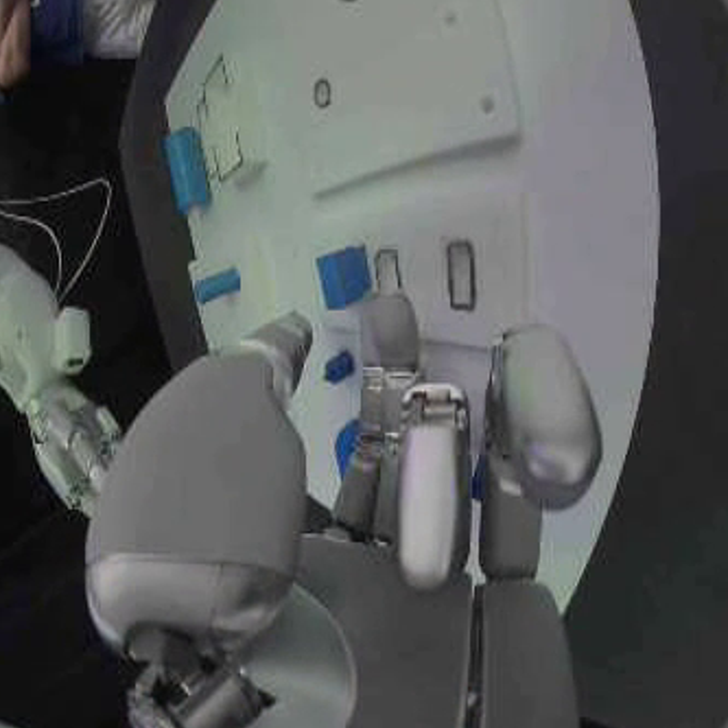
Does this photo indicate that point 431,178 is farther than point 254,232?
No

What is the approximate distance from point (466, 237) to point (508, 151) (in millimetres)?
32

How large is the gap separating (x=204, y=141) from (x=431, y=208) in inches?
8.07

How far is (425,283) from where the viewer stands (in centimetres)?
13.3

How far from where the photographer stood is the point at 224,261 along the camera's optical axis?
241 millimetres

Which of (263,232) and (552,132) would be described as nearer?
(552,132)

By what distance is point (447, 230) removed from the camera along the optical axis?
0.391 ft

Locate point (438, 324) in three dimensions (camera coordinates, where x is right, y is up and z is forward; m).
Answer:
(0.034, 0.014, 0.136)

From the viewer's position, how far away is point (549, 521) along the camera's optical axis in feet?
0.449

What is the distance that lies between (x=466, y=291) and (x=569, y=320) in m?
0.044

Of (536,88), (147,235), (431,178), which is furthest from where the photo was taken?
(147,235)

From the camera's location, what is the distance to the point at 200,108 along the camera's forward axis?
0.183 m

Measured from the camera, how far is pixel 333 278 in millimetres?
134

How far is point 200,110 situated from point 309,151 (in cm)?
13.3

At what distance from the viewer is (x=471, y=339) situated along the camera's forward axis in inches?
5.05

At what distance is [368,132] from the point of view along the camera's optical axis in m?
0.121

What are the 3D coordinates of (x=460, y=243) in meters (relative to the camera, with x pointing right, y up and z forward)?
(0.040, 0.039, 0.117)

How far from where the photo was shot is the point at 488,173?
0.343 feet

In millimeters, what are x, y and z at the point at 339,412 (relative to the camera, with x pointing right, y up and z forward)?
(-17, -28, 217)

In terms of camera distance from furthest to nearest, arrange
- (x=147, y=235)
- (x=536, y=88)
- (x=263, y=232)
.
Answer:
(x=147, y=235) > (x=263, y=232) > (x=536, y=88)

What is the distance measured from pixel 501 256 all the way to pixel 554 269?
0.021 metres

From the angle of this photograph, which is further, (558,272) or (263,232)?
(263,232)

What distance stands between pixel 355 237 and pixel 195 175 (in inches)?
6.68
